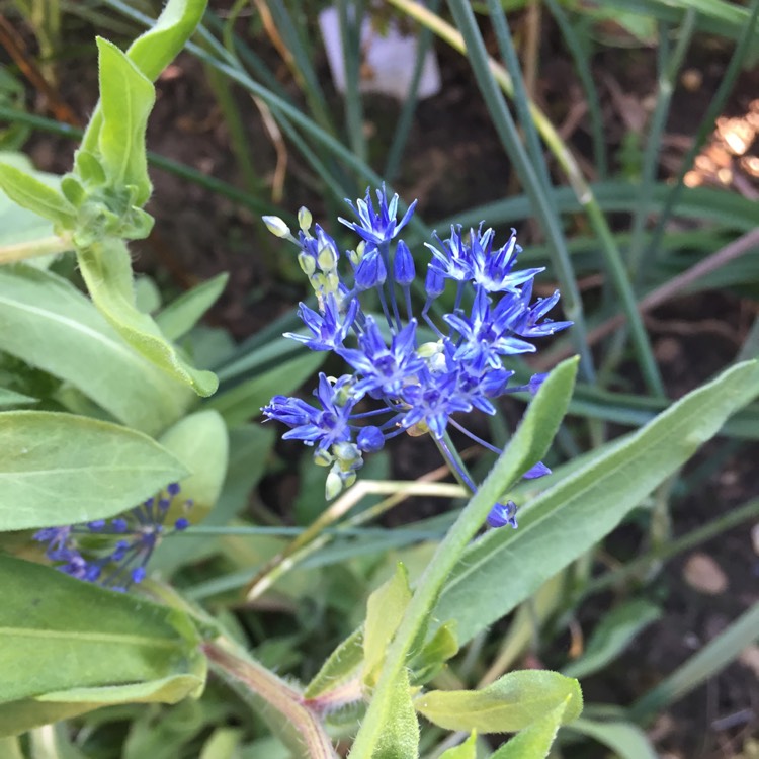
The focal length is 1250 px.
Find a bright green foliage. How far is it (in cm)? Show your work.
Position in the image: (503, 702)
Opposite edges: (420, 712), (580, 694)
Span in the image = sqrt((580 - 420)**2 + (712 - 694)**2) = 161 px
Physical span ~ 2.2 cm
Distance from the camera = focal length * physical span / span in the image = 1250 * 2.2 / 161 = 17.1 cm
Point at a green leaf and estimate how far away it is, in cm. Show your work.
Position in the image: (123, 120)
Opposite edges: (115, 46), (138, 205)
Span in the image = sqrt((138 - 115)**2 + (205 - 46)**2) = 161 px
Physical span ~ 2.3 cm
Distance from the camera = focal length * physical span / span in the image = 1250 * 2.3 / 161 = 17.9 cm
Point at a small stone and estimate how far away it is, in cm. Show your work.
Position in the image: (704, 575)
Opposite edges: (687, 561), (725, 590)
Span in the image = sqrt((725 - 687)**2 + (590 - 561)**2) = 48 px
Physical span ~ 1.3 cm
Distance from the camera = focal length * physical span / span in the image = 1250 * 1.3 / 48 = 33.9 cm
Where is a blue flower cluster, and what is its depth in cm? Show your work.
Position in the image: (408, 342)
Opposite edges: (314, 454), (493, 233)
Span in the image = sqrt((493 - 314)**2 + (454 - 233)**2) = 284 px
Physical span ~ 3.7 cm
Distance from the camera = focal length * physical span / span in the image = 1250 * 3.7 / 284 = 16.3 cm
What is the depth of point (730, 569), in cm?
34.5
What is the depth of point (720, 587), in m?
0.344
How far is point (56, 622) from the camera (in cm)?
19.1
